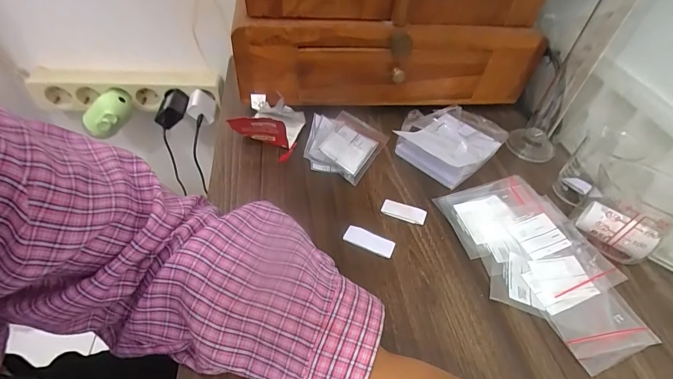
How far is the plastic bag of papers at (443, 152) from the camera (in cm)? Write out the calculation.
Endpoints: (408, 113), (484, 163)
True size ≈ 11.0 cm
Size in the image = √((484 - 408)² + (163 - 113)²) = 91 px
Focal length ≈ 340 px
Depth = focal length × true size / size in the image = 340 × 11.0 / 91 = 41.1 cm
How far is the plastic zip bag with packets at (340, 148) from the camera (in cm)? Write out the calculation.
Endpoints: (313, 114), (387, 142)
True size ≈ 9.4 cm
Size in the image = √((387 - 313)² + (142 - 114)²) = 79 px
Depth = focal length × true size / size in the image = 340 × 9.4 / 79 = 40.5 cm
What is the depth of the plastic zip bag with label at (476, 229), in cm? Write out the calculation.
Endpoints: (455, 233), (529, 185)
True size ≈ 9.3 cm
Size in the image = √((529 - 455)² + (233 - 185)²) = 88 px
Depth = focal length × true size / size in the image = 340 × 9.3 / 88 = 35.9 cm
